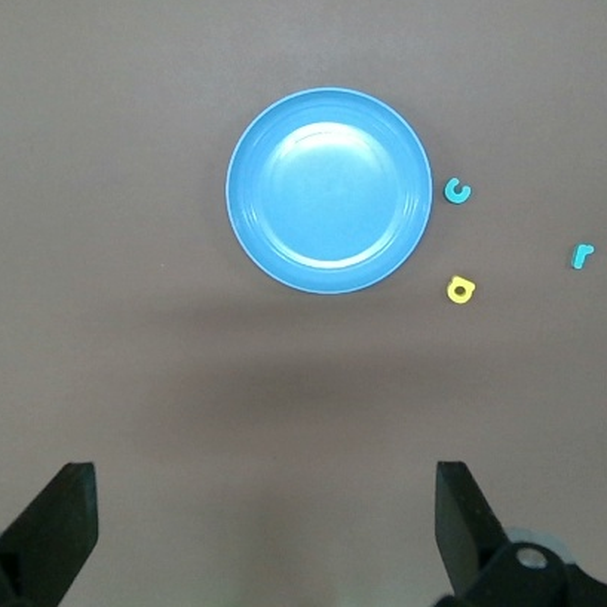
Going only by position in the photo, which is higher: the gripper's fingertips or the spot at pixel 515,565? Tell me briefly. The gripper's fingertips are higher in the photo.
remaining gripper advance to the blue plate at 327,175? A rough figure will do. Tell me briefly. That'd be 42 centimetres.
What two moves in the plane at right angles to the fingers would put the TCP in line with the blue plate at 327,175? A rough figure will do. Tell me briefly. About 3 centimetres to the right and 11 centimetres up.
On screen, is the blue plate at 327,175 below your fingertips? No.
